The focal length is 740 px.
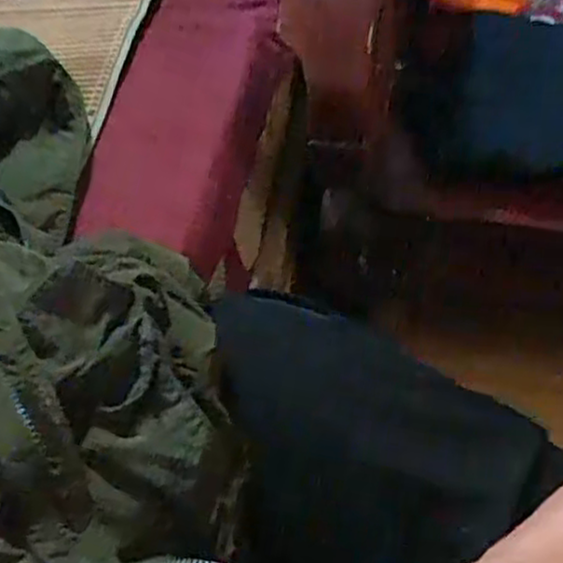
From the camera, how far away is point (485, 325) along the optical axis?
2.583ft

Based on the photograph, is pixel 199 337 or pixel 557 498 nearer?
pixel 557 498

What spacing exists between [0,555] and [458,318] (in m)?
0.56

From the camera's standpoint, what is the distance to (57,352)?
38.4 centimetres

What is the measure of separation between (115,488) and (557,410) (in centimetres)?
62.5

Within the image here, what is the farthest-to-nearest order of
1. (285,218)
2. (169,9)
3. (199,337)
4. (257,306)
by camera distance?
(285,218) → (169,9) → (257,306) → (199,337)

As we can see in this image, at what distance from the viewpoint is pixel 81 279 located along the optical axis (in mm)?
390

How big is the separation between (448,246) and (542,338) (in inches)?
6.93

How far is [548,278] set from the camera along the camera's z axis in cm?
70.8

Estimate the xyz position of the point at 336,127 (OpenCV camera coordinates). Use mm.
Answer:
(51, -144, 677)

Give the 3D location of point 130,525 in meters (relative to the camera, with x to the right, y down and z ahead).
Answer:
(-0.077, 0.123, 0.382)

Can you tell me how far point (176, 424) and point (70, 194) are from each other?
0.22 meters

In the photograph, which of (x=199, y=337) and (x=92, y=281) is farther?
(x=199, y=337)

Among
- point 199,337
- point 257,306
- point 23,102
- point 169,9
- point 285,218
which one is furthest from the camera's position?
point 285,218

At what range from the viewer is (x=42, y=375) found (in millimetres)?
381

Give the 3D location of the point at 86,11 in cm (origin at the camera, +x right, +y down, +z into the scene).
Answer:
(-17.4, -24.1, 64.0)

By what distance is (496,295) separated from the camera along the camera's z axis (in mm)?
744

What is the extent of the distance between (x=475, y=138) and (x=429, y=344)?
9.79 inches

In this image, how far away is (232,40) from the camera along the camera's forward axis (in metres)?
0.67

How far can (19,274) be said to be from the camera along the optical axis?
412 millimetres

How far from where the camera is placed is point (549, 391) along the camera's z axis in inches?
33.21

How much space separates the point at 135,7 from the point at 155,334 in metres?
0.36

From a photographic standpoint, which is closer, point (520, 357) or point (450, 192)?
point (450, 192)
